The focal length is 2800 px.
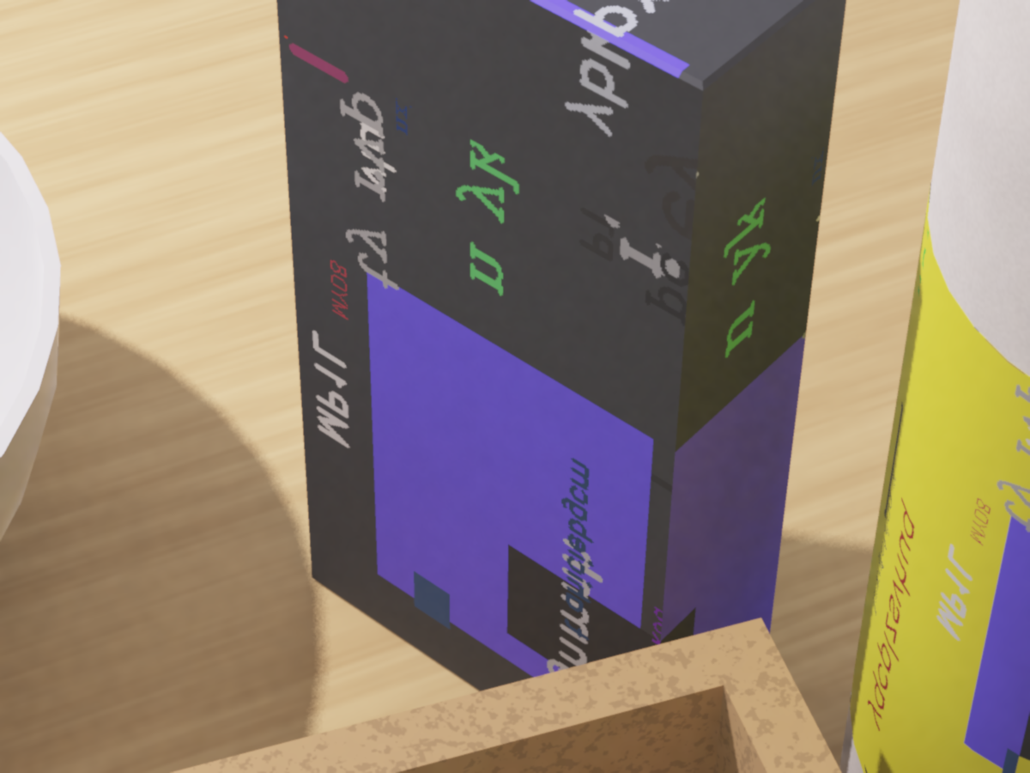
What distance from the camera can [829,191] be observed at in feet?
2.104

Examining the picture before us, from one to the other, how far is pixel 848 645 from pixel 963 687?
117 mm

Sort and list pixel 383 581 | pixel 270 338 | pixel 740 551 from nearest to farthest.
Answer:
pixel 740 551 < pixel 383 581 < pixel 270 338

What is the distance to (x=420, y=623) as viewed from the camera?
539mm

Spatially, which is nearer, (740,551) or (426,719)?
(426,719)

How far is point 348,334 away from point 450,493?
34 mm

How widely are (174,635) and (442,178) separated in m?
0.138

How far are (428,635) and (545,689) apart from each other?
9.7cm

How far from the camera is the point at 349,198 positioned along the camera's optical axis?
472 mm

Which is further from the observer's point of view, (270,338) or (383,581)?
(270,338)

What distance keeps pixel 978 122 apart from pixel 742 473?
0.121m

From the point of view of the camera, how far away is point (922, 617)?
0.433 m

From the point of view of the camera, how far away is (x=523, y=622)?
1.683ft

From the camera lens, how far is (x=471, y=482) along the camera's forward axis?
0.497 meters

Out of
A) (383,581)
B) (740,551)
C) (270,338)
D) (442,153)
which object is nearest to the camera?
(442,153)

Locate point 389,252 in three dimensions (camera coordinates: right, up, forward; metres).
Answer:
(-0.021, 0.023, 0.474)

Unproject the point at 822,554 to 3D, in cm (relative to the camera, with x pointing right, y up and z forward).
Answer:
(6.2, -3.4, 56.4)

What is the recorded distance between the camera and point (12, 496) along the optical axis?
0.492 metres

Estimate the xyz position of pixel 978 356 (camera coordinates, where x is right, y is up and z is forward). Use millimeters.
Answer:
(65, 4, 390)

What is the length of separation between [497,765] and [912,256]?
0.741 feet

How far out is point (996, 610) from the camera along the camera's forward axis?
1.359 feet

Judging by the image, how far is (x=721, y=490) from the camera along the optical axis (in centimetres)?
47.5
